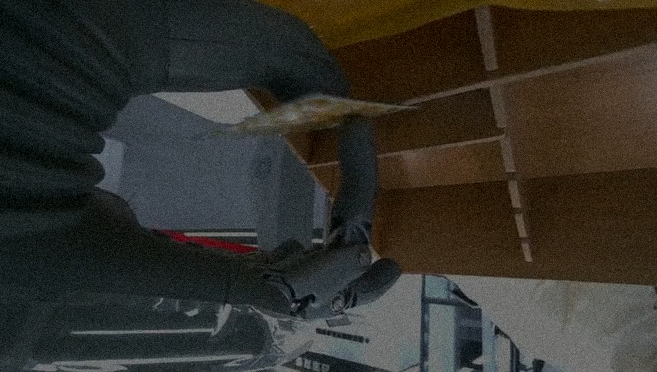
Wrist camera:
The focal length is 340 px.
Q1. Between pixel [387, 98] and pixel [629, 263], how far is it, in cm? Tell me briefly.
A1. Roughly 15.6 cm in a straight line.

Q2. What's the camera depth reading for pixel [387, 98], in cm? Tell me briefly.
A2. Approximately 13.5 cm.

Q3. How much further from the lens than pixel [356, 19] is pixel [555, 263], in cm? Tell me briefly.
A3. I'd say 6.4 cm.

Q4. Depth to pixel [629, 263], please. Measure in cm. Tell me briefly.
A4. It's about 17.2 cm away.

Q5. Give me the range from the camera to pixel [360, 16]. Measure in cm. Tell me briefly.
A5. Estimated at 12.5 cm.

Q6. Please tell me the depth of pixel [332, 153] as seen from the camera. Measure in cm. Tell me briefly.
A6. Close to 18.0 cm.

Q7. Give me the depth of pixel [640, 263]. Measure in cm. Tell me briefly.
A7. About 17.0 cm from the camera.

